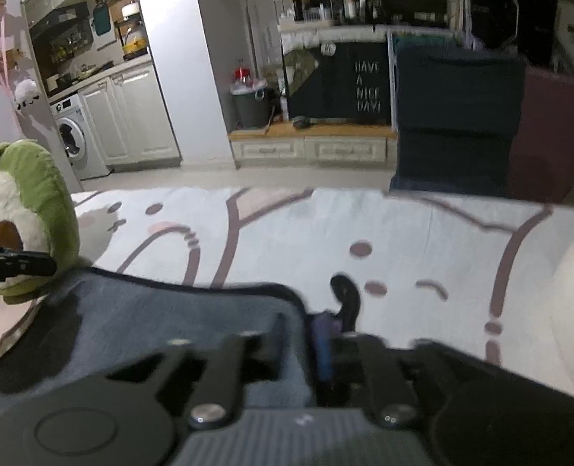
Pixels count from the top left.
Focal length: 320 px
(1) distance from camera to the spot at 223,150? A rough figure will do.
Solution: That's 2.11 m.
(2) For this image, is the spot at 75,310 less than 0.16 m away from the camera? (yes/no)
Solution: No
